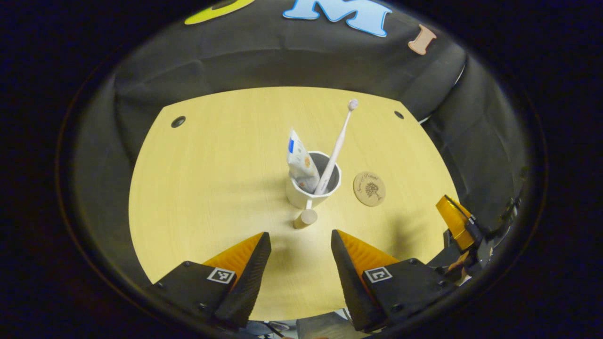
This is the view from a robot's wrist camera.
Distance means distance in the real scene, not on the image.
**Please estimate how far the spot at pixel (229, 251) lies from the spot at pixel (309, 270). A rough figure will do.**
Just about 183 millimetres.

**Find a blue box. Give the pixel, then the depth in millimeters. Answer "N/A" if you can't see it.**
N/A

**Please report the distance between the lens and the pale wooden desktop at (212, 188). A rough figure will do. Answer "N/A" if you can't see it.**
245 millimetres, roughly.

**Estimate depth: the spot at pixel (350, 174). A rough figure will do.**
Approximately 323 millimetres.

